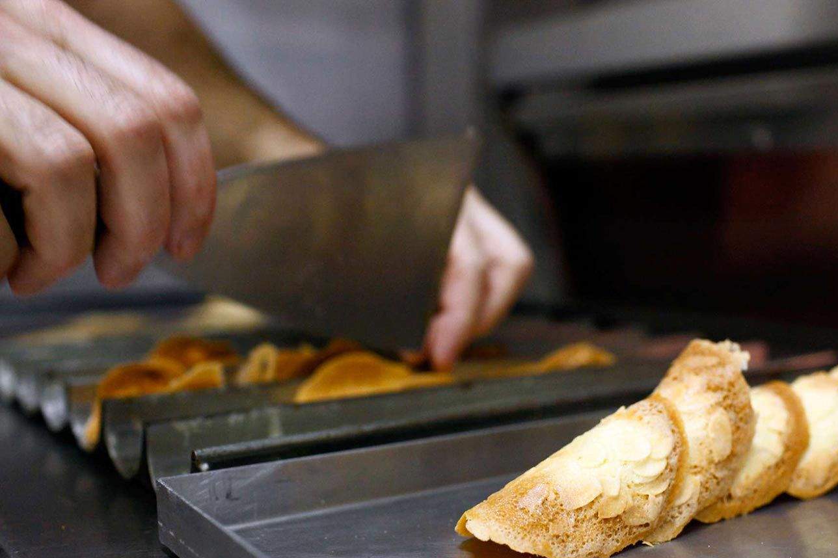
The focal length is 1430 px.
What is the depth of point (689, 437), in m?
0.535
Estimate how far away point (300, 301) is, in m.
0.762
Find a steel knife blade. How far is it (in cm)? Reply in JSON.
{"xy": [337, 239], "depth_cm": 72.5}
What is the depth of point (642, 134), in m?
1.067
